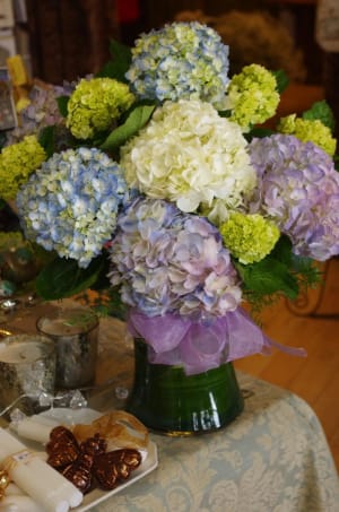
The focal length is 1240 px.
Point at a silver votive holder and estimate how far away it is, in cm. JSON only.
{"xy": [72, 345], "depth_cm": 166.8}
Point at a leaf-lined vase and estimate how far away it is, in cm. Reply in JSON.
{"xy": [182, 396], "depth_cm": 156.2}
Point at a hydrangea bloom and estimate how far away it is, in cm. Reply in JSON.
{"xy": [189, 157], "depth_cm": 140.4}
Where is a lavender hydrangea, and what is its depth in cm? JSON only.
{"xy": [172, 262], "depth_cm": 142.0}
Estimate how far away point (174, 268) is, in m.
1.424
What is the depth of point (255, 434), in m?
1.607
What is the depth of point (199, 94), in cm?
151.0
